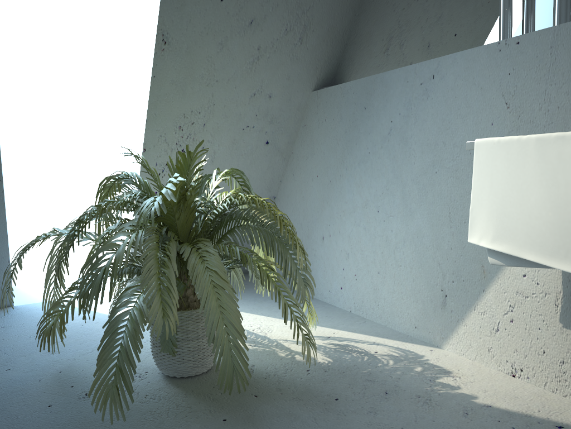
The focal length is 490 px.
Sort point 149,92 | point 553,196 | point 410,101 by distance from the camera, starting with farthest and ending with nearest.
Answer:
point 149,92
point 410,101
point 553,196

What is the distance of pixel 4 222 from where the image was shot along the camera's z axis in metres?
2.60

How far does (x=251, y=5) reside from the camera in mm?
2379

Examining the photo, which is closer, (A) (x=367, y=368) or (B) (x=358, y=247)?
(A) (x=367, y=368)

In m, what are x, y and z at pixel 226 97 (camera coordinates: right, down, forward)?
(-0.32, -0.63, 2.66)

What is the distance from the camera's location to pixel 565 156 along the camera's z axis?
4.57 ft

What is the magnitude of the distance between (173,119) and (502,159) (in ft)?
5.52

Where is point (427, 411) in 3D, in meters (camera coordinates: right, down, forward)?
(0.46, 0.63, 1.59)

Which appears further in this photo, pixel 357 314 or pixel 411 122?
pixel 357 314

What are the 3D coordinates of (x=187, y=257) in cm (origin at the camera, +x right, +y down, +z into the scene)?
(-34, 15, 174)

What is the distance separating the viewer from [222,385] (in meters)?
1.55

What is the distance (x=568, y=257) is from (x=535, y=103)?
570 mm

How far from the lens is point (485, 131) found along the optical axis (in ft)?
6.10

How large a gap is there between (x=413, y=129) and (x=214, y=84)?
41.7 inches

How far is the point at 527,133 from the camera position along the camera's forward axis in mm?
1711

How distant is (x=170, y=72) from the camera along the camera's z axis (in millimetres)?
2432

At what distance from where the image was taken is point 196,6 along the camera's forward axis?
7.45 feet

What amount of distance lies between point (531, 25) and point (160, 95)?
1675mm

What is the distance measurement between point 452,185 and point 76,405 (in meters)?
1.63

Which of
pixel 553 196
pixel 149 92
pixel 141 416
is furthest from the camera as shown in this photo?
pixel 149 92

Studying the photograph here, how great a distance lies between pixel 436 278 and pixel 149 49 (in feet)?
5.61

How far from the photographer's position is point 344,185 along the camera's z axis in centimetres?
266
